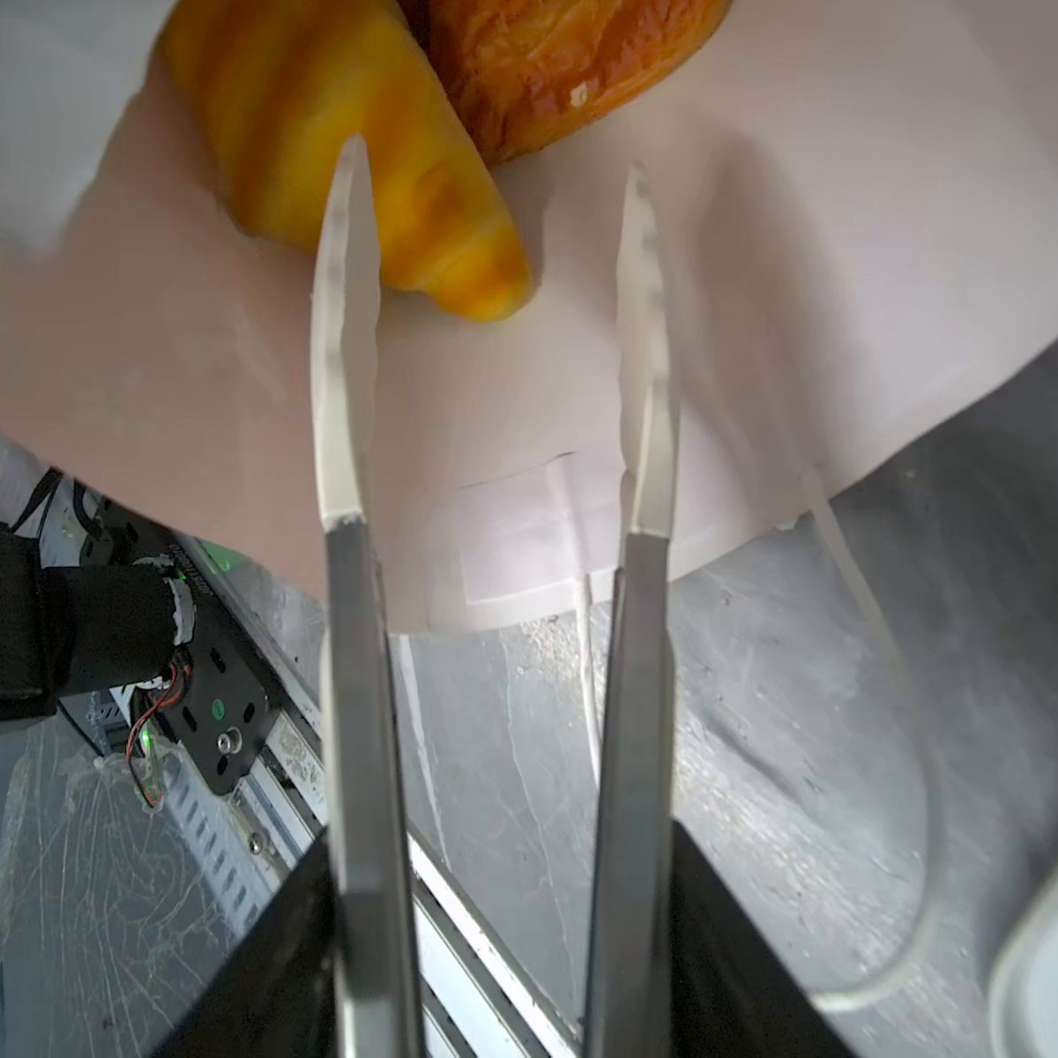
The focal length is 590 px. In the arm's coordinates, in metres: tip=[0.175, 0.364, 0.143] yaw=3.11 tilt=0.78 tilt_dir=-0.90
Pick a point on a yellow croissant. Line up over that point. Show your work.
Yellow croissant: at (290, 120)
Going straight down, the gripper lands at: (491, 851)
Gap right in the picture ≈ -0.065 m
Gap up in the picture ≈ 0.147 m
Picture right, in the arm's axes = (cos(yaw), sin(yaw)) = (cos(3.11), sin(3.11)) = (-1.000, 0.032)
Picture up, in the arm's axes = (-sin(yaw), cos(yaw)) = (-0.032, -1.000)
Move = gap right * picture right + gap up * picture up = -0.065 * (-1.000, 0.032) + 0.147 * (-0.032, -1.000) = (0.060, -0.149) m
New position = tip + move = (0.175, 0.364) + (0.060, -0.149) = (0.235, 0.215) m
Length of the move = sqrt(0.060^2 + (-0.149)^2) = 0.161 m
Lined up to begin with (within 0.02 m)? 0.161 >= 0.02, so no
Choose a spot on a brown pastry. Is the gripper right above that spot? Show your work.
Brown pastry: at (557, 64)
Going straight down, the gripper lands at: (491, 851)
Gap right in the picture ≈ -0.018 m (as if seen from straight overhead; perspective puts the point's pixel right of the landing spot)
Gap up in the picture ≈ 0.179 m
Picture right, in the arm's axes = (cos(yaw), sin(yaw)) = (cos(3.11), sin(3.11)) = (-1.000, 0.032)
Picture up, in the arm's axes = (-sin(yaw), cos(yaw)) = (-0.032, -1.000)
Move = gap right * picture right + gap up * picture up = -0.018 * (-1.000, 0.032) + 0.179 * (-0.032, -1.000) = (0.012, -0.180) m
New position = tip + move = (0.175, 0.364) + (0.012, -0.180) = (0.187, 0.184) m
Length of the move = sqrt(0.012^2 + (-0.180)^2) = 0.180 m
Lined up (within 0.02 m)? 0.180 >= 0.02, so no
